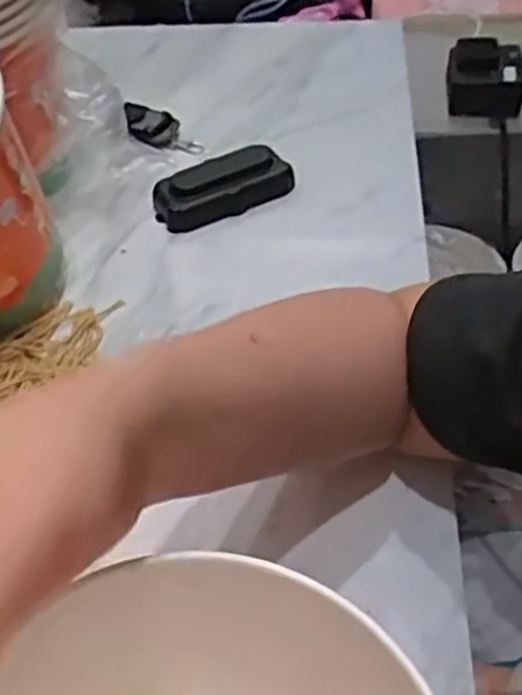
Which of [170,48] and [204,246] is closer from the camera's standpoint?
[204,246]

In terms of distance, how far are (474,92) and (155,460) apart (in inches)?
26.20

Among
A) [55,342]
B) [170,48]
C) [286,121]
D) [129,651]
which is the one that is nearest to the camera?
[129,651]

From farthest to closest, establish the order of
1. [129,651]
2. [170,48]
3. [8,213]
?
[170,48], [8,213], [129,651]

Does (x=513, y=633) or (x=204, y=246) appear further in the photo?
(x=513, y=633)

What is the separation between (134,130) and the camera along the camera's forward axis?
2.151 ft

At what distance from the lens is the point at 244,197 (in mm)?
595

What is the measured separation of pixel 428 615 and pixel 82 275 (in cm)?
33.9

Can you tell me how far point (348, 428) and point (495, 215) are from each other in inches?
21.16

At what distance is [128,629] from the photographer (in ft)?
1.11

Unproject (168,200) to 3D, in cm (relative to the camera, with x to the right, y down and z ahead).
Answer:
(-7.1, -11.0, 58.9)

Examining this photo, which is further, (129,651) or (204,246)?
(204,246)

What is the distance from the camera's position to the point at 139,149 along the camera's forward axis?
648 mm

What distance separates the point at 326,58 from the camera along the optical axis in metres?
0.73

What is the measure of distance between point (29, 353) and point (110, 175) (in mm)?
169

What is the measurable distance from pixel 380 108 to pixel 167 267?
262 millimetres

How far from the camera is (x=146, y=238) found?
0.59 meters

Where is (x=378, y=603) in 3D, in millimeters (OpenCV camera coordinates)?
(62, 137, 395)

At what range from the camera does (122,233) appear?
59.4 centimetres

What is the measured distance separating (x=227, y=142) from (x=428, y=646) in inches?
18.54

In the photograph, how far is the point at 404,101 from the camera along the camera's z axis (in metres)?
0.69

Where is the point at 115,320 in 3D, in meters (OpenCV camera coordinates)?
(-0.101, -0.018, 0.527)

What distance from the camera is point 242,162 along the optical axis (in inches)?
23.54
